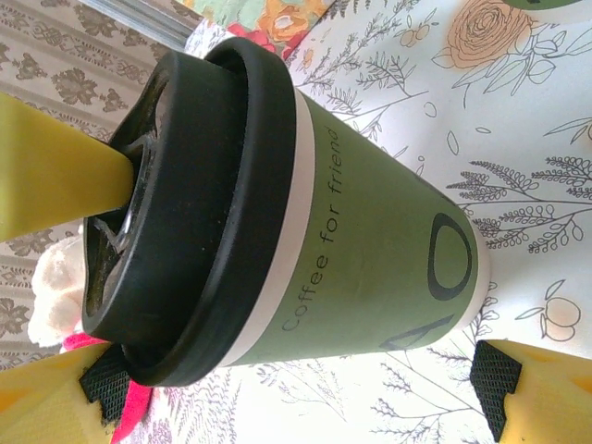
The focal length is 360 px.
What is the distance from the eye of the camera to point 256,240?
63 millimetres

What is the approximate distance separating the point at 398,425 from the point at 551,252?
9.0 centimetres

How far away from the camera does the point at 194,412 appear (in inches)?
11.69

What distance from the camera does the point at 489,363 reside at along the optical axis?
0.088 metres

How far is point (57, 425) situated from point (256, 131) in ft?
0.217

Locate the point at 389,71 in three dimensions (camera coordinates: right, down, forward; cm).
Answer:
(5.2, -8.6, 20.5)

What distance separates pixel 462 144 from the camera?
0.156 m

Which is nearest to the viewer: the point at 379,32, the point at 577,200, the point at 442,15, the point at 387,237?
the point at 387,237

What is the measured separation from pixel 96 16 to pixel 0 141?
2.519 ft

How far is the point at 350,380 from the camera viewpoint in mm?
174

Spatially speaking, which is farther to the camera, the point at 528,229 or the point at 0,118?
the point at 528,229

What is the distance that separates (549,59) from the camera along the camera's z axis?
5.29 inches

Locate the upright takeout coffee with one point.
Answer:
(370, 250)

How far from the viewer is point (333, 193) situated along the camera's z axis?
75mm

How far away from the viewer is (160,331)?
7.1 cm

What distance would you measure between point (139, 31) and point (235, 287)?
823 millimetres

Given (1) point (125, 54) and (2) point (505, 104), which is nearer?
(2) point (505, 104)

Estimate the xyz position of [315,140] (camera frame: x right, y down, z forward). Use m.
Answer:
(0.004, -0.017, 0.074)
